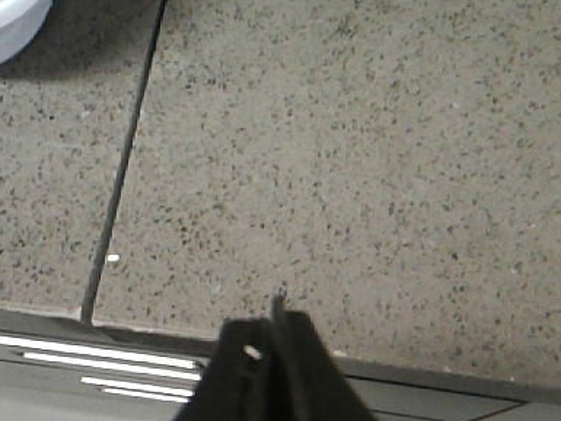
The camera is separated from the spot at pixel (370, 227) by 0.284 m.
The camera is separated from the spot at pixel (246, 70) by 0.311 m.
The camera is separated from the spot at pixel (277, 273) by 0.279 m.
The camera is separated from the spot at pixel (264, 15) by 0.320 m.
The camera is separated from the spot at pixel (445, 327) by 0.270 m.
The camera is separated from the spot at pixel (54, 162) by 0.298 m.
